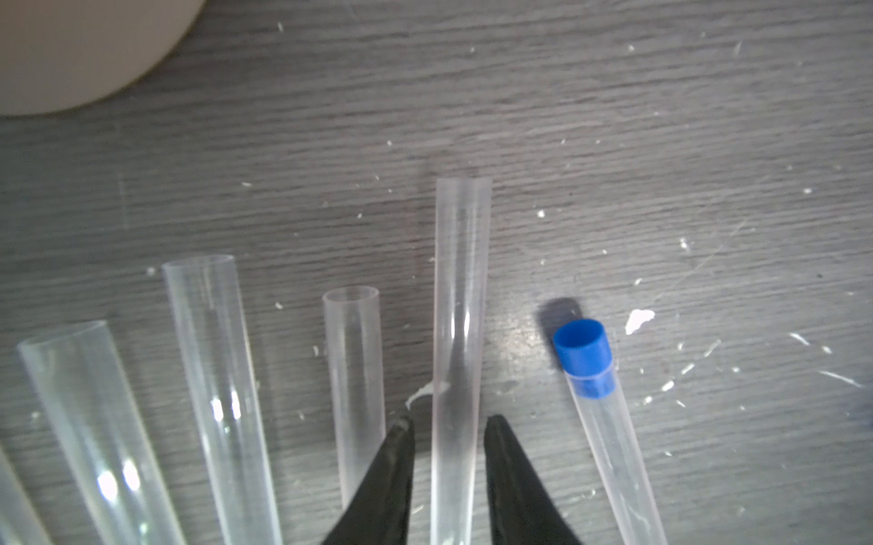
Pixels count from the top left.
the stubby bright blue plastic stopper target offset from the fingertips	Right 43 millimeters, up 27 millimeters, forward 12 millimeters.
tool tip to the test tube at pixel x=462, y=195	70 millimeters.
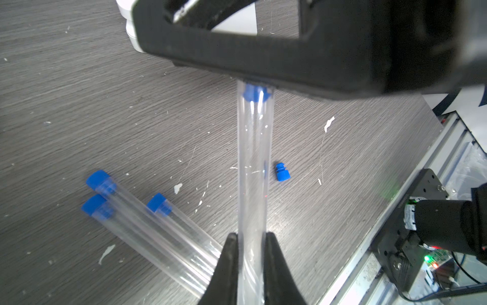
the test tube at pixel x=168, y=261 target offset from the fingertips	Left 75 millimeters, down 76 millimeters, forward 37 millimeters.
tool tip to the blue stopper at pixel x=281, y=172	130 millimeters.
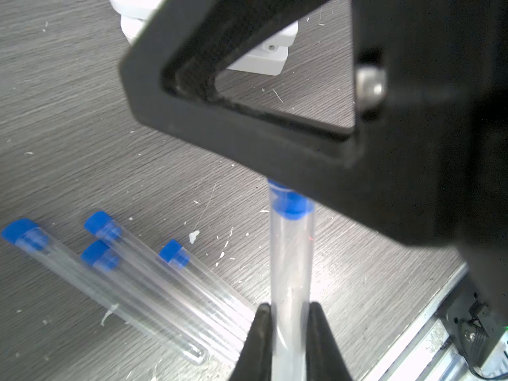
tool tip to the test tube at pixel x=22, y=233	185 millimeters.
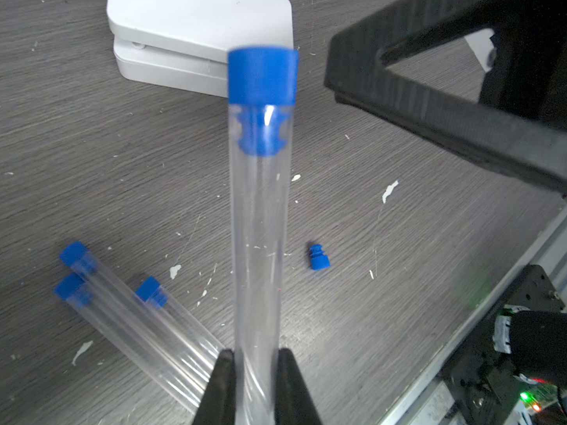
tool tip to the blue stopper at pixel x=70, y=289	137 millimeters.
